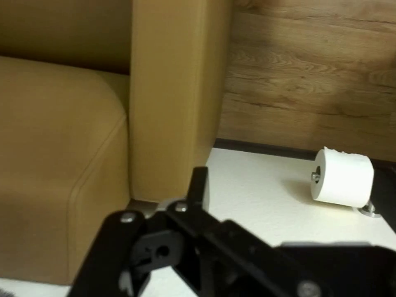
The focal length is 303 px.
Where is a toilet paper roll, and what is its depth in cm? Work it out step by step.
Pixel: (345, 177)
Edges: (337, 204), (346, 153)
Span in pixels = √((346 - 337)² + (204 - 153)²) = 52 px
True span ≈ 11.5 cm
Depth = focal length · true span / span in pixels = 303 · 11.5 / 52 = 67.0 cm
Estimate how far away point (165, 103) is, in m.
0.45
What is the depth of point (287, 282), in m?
0.07
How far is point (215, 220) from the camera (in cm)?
10.3
